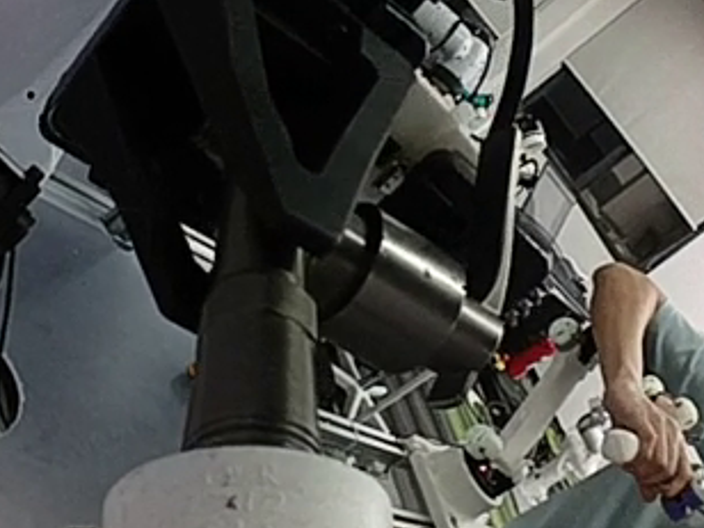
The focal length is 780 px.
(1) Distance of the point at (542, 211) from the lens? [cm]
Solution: around 274.6 cm
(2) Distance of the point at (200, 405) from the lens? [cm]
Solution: around 10.7 cm
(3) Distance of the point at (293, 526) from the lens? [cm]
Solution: around 8.3 cm
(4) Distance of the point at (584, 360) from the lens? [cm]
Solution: around 107.6 cm
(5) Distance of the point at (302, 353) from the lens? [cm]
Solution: around 11.4 cm
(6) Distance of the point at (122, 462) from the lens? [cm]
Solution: around 64.7 cm
